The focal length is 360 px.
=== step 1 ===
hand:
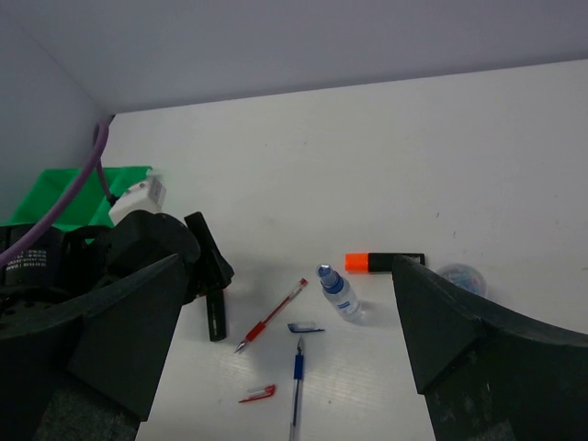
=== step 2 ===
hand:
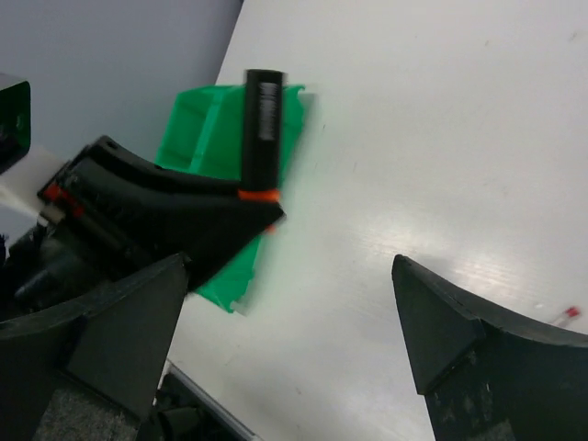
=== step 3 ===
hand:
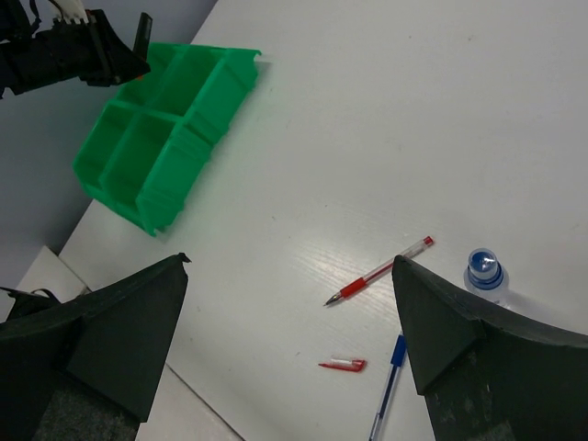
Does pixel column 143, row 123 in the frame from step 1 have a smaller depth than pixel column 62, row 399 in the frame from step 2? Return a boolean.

false

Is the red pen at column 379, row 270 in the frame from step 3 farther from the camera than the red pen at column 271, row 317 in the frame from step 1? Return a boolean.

false

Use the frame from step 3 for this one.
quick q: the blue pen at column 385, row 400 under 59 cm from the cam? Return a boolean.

true

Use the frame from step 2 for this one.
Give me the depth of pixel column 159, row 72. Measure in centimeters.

67.7 cm

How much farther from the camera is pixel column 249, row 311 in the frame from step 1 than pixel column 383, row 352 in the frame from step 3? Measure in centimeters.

15.8 cm

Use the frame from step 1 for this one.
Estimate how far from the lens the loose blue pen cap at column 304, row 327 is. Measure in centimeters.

47.9 cm

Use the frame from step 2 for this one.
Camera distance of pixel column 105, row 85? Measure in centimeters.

60.8 cm

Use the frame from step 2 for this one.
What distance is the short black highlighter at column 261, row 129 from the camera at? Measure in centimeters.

21.6 cm

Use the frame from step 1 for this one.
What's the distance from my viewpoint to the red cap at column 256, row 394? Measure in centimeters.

45.3 cm

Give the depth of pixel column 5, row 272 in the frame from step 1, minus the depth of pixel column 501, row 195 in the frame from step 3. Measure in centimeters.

-10.6 cm

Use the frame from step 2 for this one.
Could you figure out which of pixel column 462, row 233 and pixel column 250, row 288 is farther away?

pixel column 250, row 288

